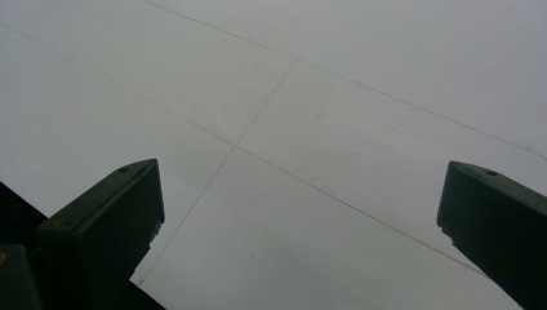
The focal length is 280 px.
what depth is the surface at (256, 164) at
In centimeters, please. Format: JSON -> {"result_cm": 19.8}
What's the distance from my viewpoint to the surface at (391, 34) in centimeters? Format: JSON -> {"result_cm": 23.9}
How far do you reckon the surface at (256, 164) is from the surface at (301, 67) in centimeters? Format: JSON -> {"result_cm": 9.2}
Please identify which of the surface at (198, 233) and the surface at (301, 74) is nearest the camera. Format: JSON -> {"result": "surface at (198, 233)"}
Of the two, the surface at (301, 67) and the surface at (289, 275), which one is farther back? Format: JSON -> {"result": "surface at (301, 67)"}
